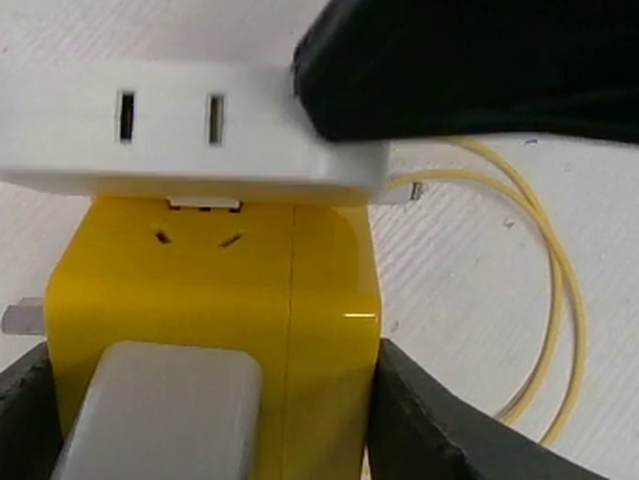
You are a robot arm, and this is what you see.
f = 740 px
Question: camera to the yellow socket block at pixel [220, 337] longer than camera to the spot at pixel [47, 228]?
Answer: No

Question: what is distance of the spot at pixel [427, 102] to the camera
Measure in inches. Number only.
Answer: 3.3

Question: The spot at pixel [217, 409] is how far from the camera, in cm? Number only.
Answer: 10.9

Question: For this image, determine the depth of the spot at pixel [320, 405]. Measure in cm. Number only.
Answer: 13.1

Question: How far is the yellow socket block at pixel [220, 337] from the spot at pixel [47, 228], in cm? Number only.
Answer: 13.2

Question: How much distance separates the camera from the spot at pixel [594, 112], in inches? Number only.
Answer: 3.2

